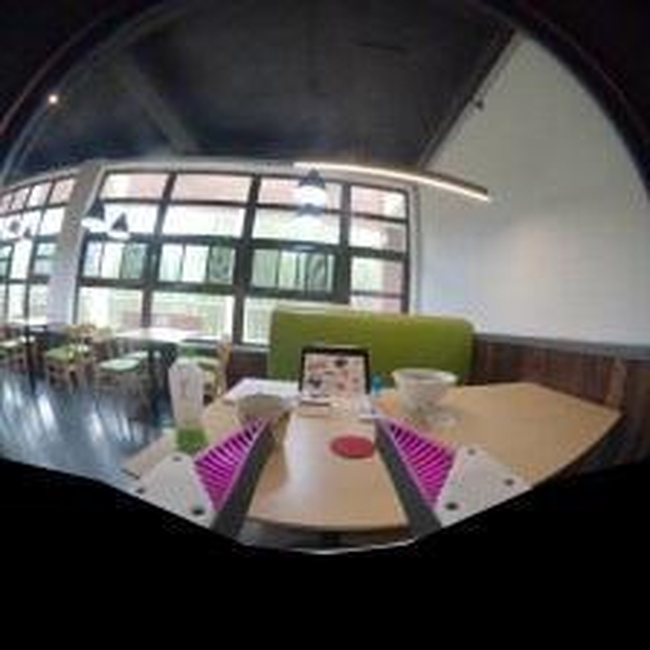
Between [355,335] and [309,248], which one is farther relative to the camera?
[309,248]

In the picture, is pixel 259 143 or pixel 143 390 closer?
pixel 143 390

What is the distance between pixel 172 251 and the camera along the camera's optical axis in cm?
338.2

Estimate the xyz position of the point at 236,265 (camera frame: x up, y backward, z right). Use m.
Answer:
(0.874, -3.557, -1.322)

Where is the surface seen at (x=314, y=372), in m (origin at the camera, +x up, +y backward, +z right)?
(-0.175, -0.905, -0.038)

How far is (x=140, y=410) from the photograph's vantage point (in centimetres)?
201.1

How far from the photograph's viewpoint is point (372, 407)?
71.7cm

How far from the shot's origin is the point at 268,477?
1.081ft

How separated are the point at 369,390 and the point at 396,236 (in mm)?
3508

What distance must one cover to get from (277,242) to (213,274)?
1078mm

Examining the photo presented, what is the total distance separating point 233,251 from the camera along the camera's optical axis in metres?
3.544

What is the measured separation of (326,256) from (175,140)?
3079mm

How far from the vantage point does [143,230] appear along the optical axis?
10.345 feet

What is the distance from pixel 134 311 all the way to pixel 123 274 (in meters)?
0.690

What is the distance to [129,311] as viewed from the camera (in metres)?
3.178

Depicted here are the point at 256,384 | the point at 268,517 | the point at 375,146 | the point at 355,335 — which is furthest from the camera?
the point at 375,146

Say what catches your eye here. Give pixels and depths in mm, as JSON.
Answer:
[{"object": "desk", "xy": [509, 430], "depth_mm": 460}]

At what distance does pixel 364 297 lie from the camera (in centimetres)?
378.5
